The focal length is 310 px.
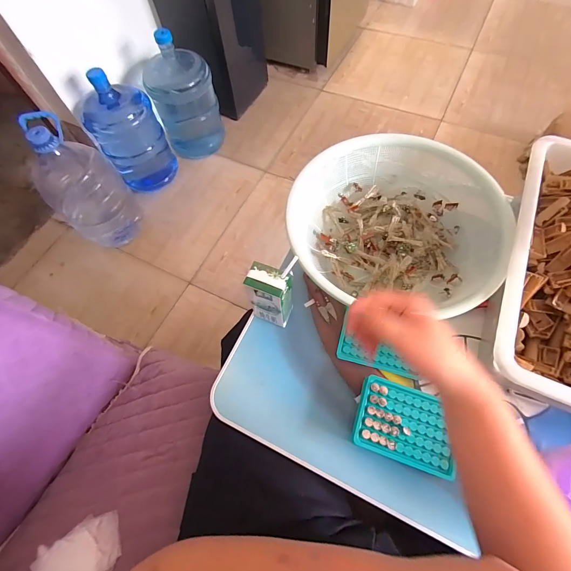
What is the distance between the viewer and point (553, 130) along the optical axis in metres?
1.16

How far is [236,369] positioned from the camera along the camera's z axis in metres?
0.49

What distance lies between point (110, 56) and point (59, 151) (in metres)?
0.52

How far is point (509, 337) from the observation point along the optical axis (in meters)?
0.38

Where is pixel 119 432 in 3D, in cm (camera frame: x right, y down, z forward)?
(-28.0, 24.8, 52.5)

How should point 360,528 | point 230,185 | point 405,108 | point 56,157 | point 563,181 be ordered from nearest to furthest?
1. point 360,528
2. point 563,181
3. point 56,157
4. point 230,185
5. point 405,108

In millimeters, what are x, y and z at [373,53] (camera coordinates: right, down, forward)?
(465, -1224, 1636)

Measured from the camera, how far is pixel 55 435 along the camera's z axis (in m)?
0.48

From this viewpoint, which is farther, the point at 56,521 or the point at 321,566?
the point at 56,521

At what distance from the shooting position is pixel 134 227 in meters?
1.19

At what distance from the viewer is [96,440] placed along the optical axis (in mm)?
532

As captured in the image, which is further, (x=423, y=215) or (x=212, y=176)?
(x=212, y=176)

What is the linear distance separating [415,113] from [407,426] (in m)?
1.50

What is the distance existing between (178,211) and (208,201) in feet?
0.40

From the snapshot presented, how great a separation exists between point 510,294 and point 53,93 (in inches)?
57.51

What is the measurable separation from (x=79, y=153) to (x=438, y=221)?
1040 millimetres

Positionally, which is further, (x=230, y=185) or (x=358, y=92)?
(x=358, y=92)

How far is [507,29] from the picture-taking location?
1.68 metres

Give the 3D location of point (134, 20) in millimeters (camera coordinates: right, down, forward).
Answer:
(-575, -1009, 1184)

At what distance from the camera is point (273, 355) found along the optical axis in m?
0.50

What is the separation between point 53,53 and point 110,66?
20.5 cm

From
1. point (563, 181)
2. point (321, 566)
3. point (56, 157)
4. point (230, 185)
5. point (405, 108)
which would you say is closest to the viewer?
point (321, 566)

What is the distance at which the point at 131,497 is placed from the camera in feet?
1.56
